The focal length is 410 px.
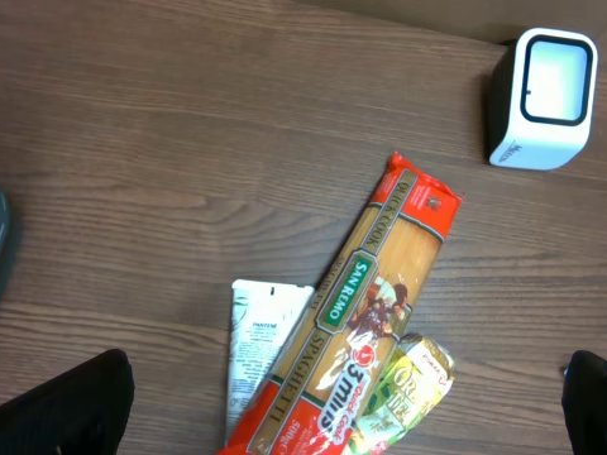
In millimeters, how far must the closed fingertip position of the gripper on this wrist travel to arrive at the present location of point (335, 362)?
231

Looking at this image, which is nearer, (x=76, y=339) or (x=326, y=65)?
(x=76, y=339)

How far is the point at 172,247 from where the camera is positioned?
401 millimetres

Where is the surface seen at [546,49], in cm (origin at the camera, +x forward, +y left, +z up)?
(38.2, -24.0, 17.6)

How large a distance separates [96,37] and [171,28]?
77mm

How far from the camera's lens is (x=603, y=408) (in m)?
0.072

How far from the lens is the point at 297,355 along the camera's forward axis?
0.322 meters

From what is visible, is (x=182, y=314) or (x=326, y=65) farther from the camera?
(x=326, y=65)

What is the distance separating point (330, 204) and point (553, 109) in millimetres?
242

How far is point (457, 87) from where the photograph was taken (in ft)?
1.524

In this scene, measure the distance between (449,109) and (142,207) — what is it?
0.345 m

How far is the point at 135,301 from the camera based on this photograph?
38.6 cm

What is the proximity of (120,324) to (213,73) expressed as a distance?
269mm

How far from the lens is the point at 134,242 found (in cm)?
40.0

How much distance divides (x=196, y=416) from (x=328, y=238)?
7.80 inches

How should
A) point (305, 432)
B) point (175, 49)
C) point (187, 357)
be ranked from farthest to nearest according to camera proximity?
point (175, 49) → point (187, 357) → point (305, 432)

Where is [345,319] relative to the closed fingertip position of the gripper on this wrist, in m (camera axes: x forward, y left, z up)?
(0.235, -0.026, -0.040)

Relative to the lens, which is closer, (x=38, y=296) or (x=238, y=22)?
(x=38, y=296)

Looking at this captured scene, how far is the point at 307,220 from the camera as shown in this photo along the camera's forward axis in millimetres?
414

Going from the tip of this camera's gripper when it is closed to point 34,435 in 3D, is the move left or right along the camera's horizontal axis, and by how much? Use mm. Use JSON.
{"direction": "left", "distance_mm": 52}

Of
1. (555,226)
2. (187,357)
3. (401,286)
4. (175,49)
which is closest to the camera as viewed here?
(401,286)

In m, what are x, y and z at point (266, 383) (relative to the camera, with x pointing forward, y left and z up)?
(0.324, 0.028, -0.122)

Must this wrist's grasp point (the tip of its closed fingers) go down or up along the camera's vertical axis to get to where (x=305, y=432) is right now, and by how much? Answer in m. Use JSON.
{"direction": "down", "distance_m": 0.112}

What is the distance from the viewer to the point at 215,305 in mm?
388

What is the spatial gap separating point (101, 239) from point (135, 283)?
5.4 cm

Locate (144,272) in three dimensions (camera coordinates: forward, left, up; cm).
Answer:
(39.3, 14.5, -4.2)

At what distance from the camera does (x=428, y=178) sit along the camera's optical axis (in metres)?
0.398
